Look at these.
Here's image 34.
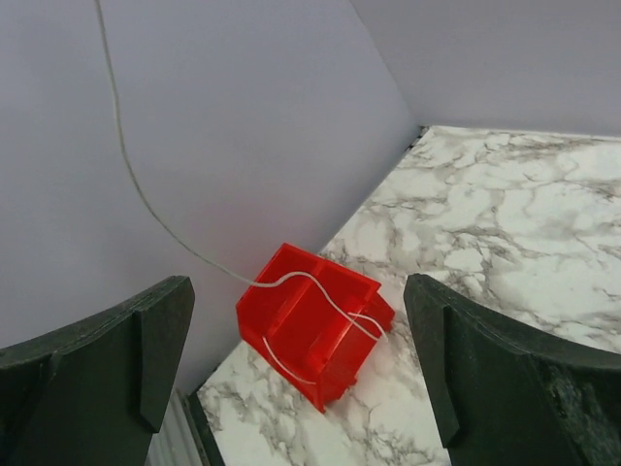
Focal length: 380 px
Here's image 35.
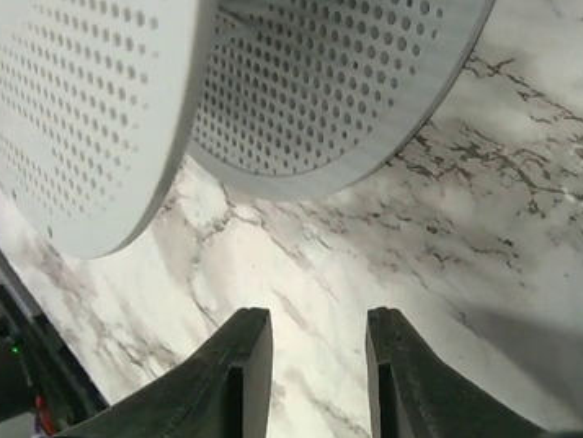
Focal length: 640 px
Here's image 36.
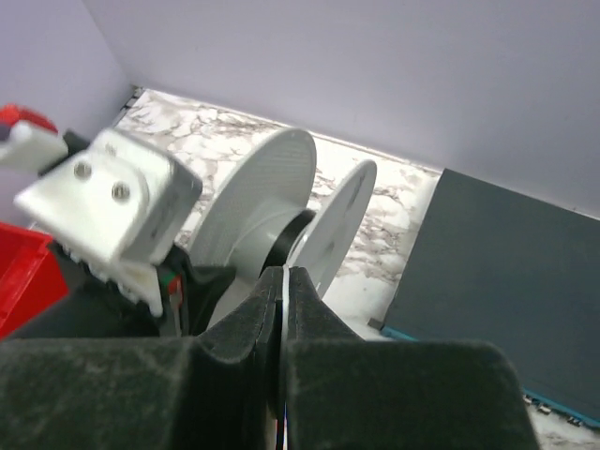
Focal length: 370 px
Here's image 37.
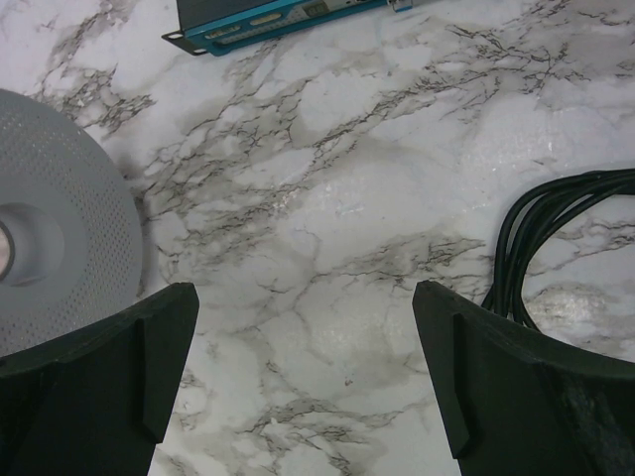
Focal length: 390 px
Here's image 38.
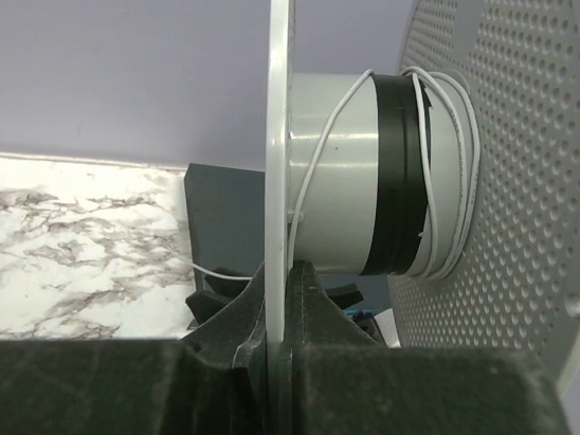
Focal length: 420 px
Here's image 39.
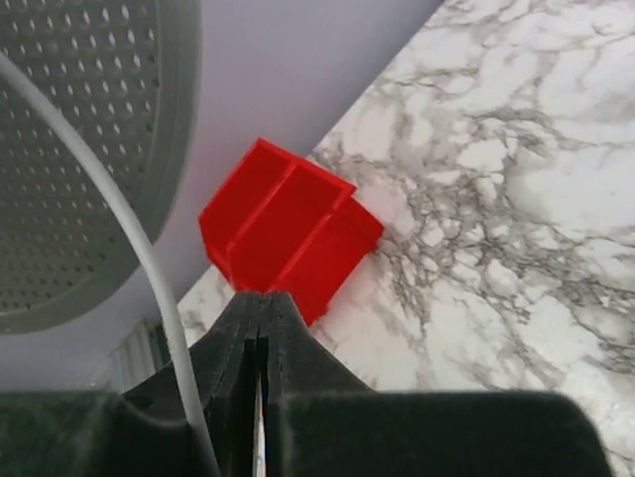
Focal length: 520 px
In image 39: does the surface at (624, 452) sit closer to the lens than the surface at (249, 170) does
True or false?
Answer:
True.
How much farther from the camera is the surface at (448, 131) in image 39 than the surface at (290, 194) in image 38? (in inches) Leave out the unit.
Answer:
18.0
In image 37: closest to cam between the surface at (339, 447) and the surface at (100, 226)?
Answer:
surface at (100, 226)
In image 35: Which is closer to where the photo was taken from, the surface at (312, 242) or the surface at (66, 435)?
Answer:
surface at (66, 435)
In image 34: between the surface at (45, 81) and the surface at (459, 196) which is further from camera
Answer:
surface at (459, 196)
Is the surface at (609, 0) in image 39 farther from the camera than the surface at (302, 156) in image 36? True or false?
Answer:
True.
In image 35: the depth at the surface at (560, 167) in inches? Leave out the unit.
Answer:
4.8
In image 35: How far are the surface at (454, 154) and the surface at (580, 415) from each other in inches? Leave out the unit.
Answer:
2.5
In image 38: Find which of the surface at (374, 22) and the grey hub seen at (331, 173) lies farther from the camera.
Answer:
surface at (374, 22)
